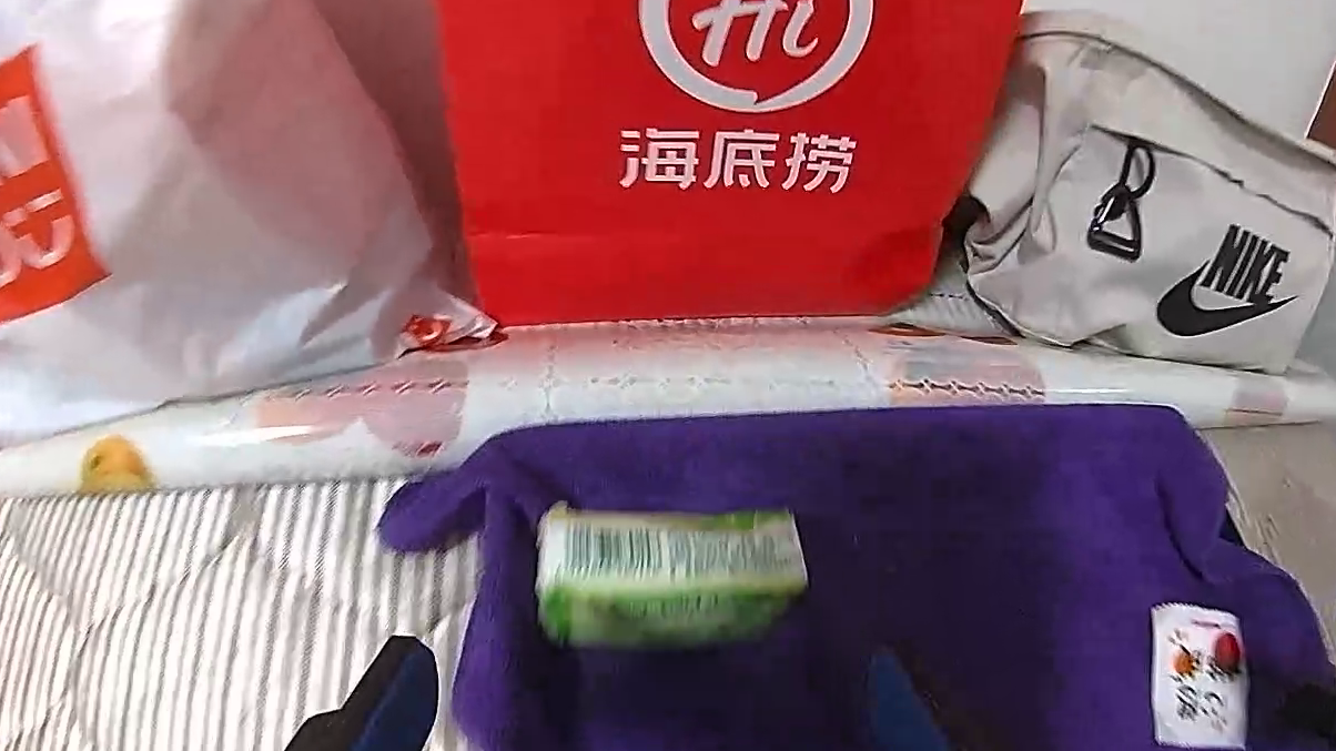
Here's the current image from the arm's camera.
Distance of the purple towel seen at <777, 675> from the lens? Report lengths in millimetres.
I'd estimate 221 mm.
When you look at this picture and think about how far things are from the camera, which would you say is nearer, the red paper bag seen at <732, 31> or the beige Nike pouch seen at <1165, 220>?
The red paper bag, it seems.
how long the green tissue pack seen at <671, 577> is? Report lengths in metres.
My estimate is 0.075 m.
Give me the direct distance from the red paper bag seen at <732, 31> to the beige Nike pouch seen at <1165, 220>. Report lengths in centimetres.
Around 24.5 cm.
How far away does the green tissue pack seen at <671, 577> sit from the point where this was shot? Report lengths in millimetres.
Maybe 183 mm.
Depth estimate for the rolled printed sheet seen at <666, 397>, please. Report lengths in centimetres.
It's roughly 24.6 cm from the lens.
